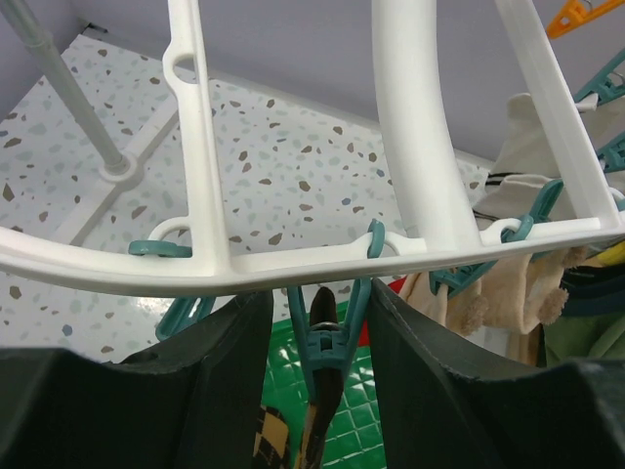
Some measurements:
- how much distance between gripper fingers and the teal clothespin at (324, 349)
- Roughly 2.4 cm
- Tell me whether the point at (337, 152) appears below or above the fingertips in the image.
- Above
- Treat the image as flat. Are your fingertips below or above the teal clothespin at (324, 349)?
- Above
